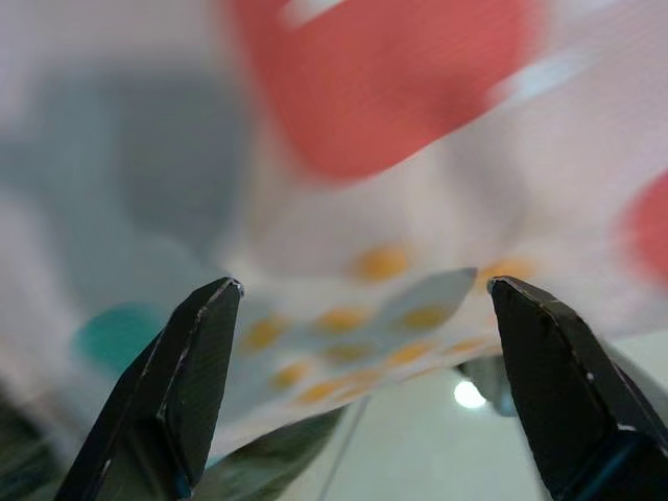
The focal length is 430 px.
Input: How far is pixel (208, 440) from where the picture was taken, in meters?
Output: The depth is 0.088m.
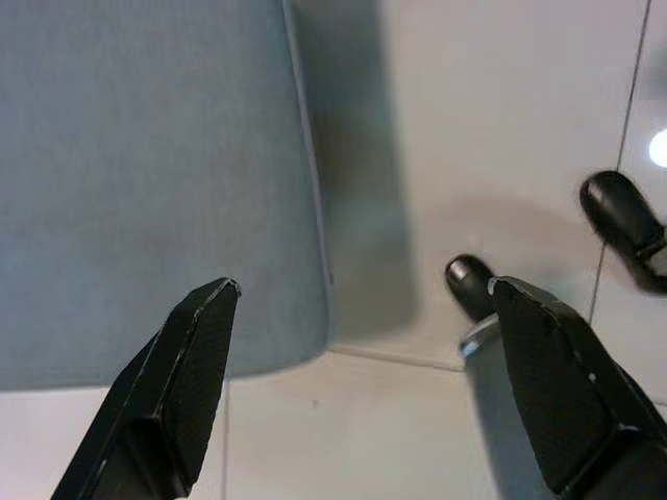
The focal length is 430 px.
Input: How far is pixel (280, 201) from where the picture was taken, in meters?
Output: The depth is 0.359m.
